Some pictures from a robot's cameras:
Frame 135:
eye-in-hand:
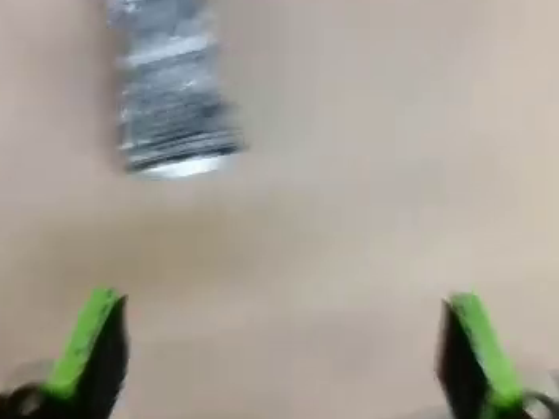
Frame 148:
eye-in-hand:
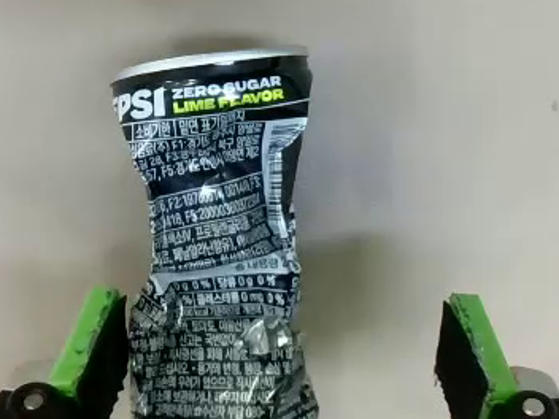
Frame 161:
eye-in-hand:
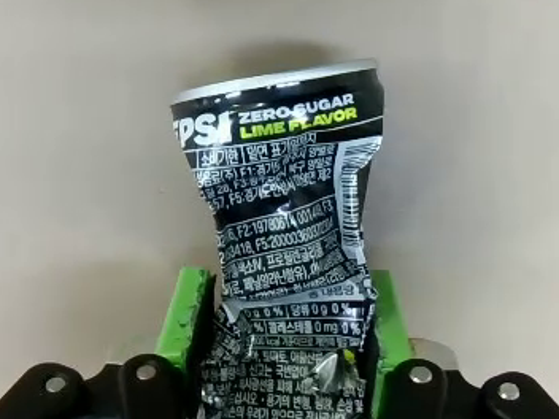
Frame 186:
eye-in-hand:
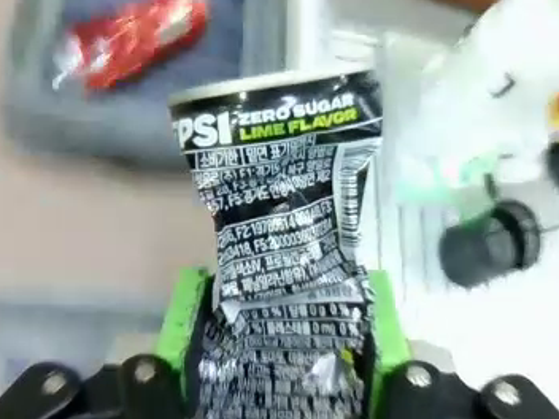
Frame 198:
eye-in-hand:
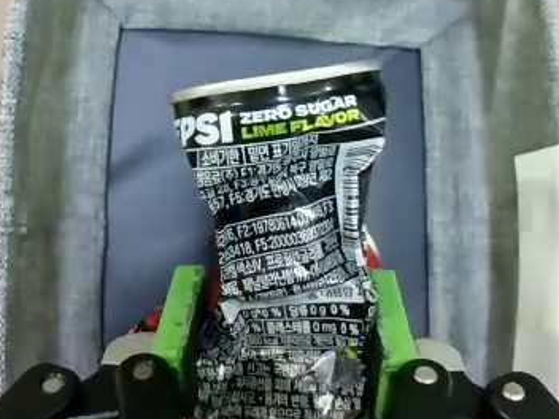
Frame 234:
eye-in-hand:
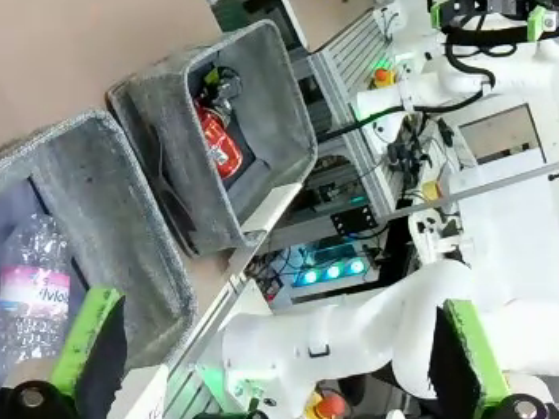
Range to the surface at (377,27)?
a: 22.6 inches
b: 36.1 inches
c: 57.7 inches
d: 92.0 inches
d

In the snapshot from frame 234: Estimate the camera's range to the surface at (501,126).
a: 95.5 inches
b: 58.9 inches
a

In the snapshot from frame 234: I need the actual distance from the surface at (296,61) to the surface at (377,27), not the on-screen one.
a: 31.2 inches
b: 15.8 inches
a

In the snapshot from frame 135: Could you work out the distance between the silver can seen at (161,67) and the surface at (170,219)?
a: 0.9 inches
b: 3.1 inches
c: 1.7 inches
b

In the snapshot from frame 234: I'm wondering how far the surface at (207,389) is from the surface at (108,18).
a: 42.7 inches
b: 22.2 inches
b

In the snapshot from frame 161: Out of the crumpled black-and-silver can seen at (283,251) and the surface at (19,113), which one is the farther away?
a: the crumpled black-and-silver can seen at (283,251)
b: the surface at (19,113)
b

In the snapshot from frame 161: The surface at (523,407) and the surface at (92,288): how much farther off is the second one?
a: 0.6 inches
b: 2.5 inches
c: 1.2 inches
b

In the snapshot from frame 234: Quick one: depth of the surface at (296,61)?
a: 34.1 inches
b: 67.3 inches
b

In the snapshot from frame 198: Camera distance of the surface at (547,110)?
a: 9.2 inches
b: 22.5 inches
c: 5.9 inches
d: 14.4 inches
a

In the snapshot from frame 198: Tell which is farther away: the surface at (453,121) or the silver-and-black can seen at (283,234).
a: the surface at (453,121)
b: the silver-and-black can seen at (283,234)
a

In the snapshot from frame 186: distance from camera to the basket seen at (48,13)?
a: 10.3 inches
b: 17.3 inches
b

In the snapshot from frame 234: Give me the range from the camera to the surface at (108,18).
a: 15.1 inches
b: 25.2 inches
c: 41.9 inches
b

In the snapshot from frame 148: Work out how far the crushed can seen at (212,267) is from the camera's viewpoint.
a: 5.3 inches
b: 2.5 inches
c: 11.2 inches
a

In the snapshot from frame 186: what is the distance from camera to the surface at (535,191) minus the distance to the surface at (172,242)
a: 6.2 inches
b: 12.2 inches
b

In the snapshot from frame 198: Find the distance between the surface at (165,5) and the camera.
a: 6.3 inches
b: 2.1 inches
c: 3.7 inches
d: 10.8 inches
d

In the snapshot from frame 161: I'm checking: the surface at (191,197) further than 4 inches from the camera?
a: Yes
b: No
a

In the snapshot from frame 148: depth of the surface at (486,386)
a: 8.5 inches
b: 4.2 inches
b

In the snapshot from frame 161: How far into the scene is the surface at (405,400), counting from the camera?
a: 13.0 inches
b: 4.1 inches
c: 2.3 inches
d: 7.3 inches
b

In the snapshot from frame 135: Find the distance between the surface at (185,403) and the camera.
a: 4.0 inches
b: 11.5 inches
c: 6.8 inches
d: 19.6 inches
b

